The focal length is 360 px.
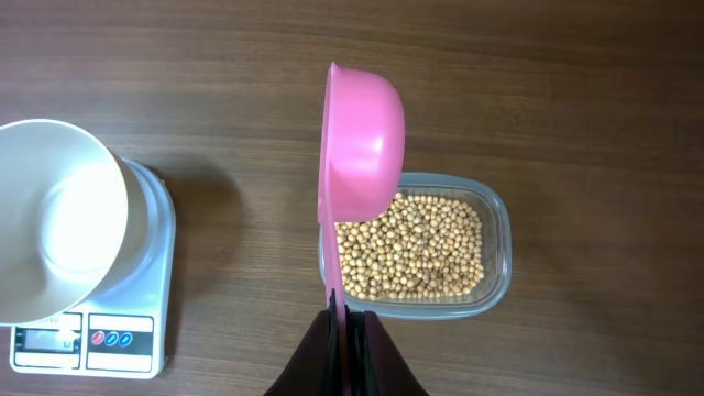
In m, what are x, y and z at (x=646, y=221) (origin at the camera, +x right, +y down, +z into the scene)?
(0.309, 0.025, 0.366)

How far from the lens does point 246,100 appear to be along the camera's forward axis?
40.3 centimetres

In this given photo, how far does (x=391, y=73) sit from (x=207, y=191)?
24.3 centimetres

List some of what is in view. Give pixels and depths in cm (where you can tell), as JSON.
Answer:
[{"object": "beige beans", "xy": [413, 248], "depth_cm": 32.4}, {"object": "pink scoop", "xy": [361, 131]}]

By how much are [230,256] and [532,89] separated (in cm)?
37.7

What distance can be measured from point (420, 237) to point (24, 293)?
359 millimetres

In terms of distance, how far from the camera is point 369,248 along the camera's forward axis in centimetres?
31.3

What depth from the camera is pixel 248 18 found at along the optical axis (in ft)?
1.38

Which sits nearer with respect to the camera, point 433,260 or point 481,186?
point 481,186

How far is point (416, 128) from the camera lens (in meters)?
0.39

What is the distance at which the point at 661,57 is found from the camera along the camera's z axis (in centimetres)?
39.6

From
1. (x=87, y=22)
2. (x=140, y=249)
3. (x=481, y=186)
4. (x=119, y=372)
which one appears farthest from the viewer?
(x=87, y=22)

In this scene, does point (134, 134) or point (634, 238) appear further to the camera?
point (134, 134)

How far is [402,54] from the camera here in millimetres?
406

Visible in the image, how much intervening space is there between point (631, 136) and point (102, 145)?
1.702 feet

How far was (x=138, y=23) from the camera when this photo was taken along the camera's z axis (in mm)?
425

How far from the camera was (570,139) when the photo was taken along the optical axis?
1.259ft

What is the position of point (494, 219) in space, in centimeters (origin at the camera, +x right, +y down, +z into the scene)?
(12.7, 1.9, 30.9)
